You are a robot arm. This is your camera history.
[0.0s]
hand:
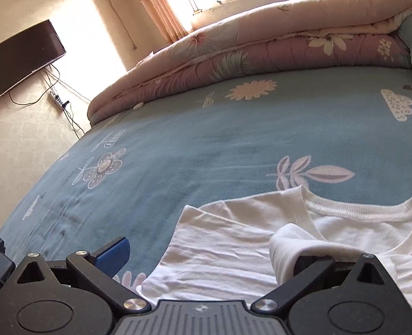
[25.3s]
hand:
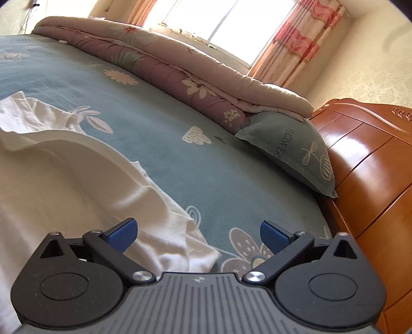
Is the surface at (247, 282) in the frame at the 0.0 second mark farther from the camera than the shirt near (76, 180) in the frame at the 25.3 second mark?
Yes
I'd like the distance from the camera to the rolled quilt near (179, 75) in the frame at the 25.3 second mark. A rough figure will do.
Approximately 71 centimeters
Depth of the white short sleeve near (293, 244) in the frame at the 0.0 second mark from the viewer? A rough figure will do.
Approximately 11 centimeters
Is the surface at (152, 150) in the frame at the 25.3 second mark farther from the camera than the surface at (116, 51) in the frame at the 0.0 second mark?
No
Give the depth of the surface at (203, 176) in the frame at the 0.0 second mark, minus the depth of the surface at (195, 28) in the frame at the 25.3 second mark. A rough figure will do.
-155 centimeters
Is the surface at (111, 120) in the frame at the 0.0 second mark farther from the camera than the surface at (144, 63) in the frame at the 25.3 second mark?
Yes
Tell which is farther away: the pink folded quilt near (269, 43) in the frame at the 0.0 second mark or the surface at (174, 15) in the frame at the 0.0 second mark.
The surface at (174, 15) in the frame at the 0.0 second mark
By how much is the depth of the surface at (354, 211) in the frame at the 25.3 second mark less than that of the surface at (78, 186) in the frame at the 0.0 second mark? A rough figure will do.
12 centimeters
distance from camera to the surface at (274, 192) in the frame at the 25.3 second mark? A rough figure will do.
Approximately 50 centimeters
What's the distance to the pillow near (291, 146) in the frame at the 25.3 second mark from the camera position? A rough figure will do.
Approximately 59 centimeters
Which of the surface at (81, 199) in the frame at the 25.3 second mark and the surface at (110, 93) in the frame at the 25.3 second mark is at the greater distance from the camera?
The surface at (110, 93) in the frame at the 25.3 second mark
